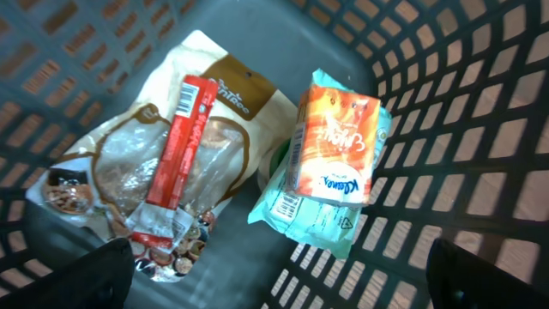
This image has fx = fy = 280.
Query: If you rotated the image a half turn, which side of the orange packet at (330, 168) would the red stick packet at (153, 231) be on, right or left?
Result: Right.
Query: If the orange packet at (330, 168) were in the middle of the frame, which direction, right or left, would the camera turn to put the red stick packet at (153, 231) there instead?
Result: Left.
Query: Using the usual image convention with the origin at the top-left corner, which has a greater row index: the red stick packet at (153, 231) or the orange packet at (330, 168)?
Result: The red stick packet.
Query: A crop window starts centred on the image; to move it farther from the beige-and-brown Pantree snack bag at (109, 162), should it slide left or right?
Result: Right.
